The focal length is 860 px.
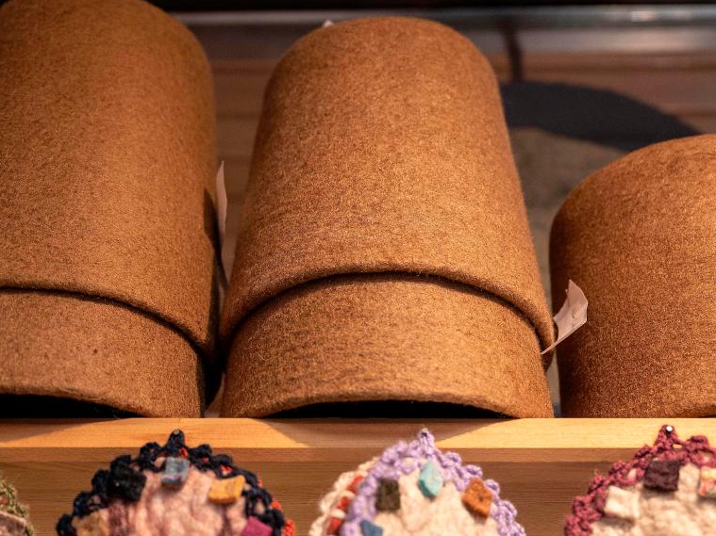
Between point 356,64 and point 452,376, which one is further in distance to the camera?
point 356,64

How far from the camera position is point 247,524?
51cm

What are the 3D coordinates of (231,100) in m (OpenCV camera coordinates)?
(-0.17, -0.23, 1.19)

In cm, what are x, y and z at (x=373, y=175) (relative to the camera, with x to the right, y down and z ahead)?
(1, -7, 65)

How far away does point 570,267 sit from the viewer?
0.80 meters

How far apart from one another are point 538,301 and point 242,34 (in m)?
0.71

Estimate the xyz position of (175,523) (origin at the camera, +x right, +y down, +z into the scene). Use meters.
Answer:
(-0.11, 0.16, 0.52)

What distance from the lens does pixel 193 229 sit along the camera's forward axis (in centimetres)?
73

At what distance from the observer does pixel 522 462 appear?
2.02 feet

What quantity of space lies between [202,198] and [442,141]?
0.74ft

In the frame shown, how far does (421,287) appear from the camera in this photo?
61cm

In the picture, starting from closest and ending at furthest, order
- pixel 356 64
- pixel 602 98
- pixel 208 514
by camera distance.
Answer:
pixel 208 514
pixel 356 64
pixel 602 98

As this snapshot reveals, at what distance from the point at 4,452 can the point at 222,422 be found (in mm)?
157

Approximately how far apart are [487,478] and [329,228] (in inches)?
8.5

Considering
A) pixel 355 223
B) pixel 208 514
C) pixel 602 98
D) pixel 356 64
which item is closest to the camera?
pixel 208 514

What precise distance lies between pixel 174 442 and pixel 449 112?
0.35m

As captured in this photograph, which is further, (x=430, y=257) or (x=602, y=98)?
(x=602, y=98)

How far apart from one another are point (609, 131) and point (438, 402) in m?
0.66

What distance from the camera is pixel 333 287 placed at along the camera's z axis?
617 mm

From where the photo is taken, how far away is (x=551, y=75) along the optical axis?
1219 millimetres

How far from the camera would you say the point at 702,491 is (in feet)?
1.80

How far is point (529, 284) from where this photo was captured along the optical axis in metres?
0.66

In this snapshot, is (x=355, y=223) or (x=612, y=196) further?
(x=612, y=196)
